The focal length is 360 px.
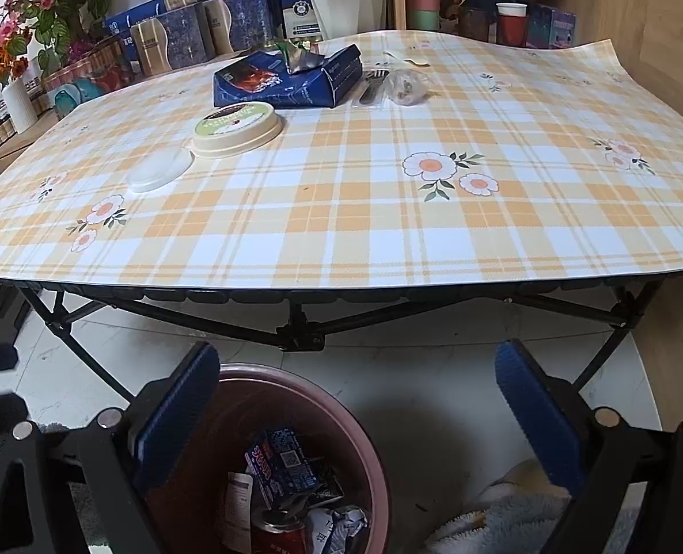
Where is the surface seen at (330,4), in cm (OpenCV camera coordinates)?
(-2.8, -50.6, 52.0)

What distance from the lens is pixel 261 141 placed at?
281mm

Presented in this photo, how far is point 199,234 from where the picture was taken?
212 millimetres

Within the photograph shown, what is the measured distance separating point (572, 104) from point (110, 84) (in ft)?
3.273

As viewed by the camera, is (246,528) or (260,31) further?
(260,31)

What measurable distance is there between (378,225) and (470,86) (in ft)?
0.903

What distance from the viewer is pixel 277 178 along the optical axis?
24.5 centimetres

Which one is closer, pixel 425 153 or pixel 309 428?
pixel 425 153

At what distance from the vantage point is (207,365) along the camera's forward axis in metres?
0.106

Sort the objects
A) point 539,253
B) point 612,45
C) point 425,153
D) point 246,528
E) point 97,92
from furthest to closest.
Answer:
point 97,92, point 612,45, point 246,528, point 425,153, point 539,253

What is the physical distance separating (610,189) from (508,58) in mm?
370

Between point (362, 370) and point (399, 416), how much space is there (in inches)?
4.62

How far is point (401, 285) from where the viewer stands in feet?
0.556

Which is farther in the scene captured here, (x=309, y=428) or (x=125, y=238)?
(x=309, y=428)

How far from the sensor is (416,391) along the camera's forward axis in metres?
0.627

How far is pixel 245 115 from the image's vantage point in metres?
0.292

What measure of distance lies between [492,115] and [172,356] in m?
0.758

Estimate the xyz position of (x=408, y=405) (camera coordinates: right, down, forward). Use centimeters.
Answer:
(11.9, 23.6, 61.1)

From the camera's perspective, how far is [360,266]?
181mm

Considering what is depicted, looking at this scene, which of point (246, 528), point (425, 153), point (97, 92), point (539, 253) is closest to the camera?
point (539, 253)

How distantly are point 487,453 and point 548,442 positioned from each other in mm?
564

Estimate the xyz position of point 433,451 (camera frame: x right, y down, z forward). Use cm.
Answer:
(15.4, 30.4, 54.6)

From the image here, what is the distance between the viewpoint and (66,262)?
0.210 meters
